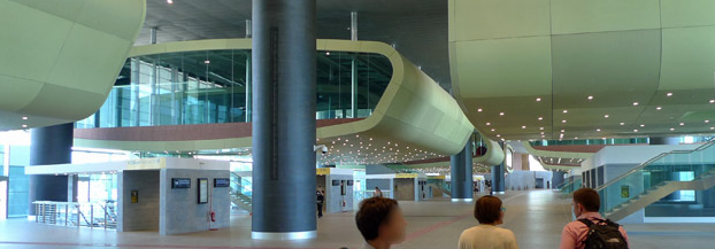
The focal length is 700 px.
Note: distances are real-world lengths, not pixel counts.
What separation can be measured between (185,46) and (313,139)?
642 inches

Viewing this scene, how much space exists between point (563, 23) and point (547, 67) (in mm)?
1199

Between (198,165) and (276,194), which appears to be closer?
(276,194)

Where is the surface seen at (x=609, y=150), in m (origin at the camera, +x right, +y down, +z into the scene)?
(10.38, 1.09, 28.56)

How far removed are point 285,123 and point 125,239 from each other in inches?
231

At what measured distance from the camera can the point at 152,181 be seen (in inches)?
1010

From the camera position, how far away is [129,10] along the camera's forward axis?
1970 centimetres

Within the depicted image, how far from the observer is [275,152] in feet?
67.3

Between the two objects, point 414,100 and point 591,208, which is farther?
point 414,100

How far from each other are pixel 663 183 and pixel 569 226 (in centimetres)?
2001

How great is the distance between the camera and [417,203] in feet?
171

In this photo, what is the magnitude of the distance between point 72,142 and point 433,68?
2652 cm

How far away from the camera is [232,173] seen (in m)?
36.6

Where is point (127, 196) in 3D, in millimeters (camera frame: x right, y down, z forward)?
(-8094, 2543, 24757)

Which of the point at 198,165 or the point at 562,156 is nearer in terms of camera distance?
the point at 198,165

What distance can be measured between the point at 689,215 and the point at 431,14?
1651 cm

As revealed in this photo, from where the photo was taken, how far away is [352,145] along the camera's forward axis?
41336 millimetres

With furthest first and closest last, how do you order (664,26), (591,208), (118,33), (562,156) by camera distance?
(562,156) → (118,33) → (664,26) → (591,208)

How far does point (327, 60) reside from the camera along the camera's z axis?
3499 cm

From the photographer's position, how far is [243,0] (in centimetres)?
3318

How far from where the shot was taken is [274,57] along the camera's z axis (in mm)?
20718

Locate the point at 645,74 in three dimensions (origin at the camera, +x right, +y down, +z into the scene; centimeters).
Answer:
(724, -127, 1742)

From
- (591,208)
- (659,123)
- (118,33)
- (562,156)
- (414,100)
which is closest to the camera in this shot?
(591,208)
